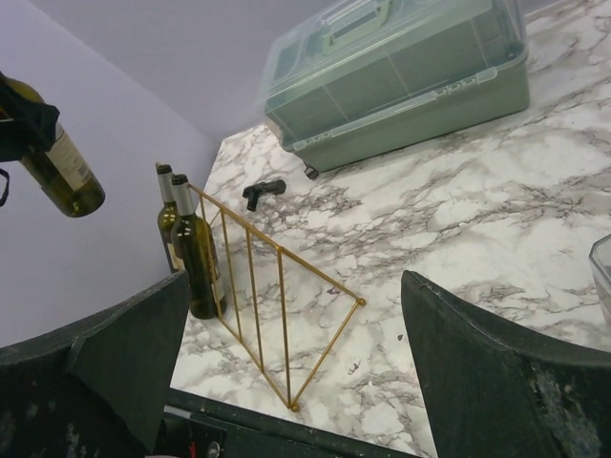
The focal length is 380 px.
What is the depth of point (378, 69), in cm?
53.6
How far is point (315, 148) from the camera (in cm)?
69.6
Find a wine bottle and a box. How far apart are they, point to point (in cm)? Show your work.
Wine bottle: at (166, 218), depth ~ 72.6 cm
Box: at (376, 76), depth ~ 54.7 cm
Difference across the image ~ 42.7 cm
Depth difference = 72.6 - 54.7 = 17.9 cm
Total distance = sqrt(difference across the image**2 + depth difference**2) = sqrt(42.7**2 + 17.9**2) = 46.3 cm
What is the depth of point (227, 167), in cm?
105.2
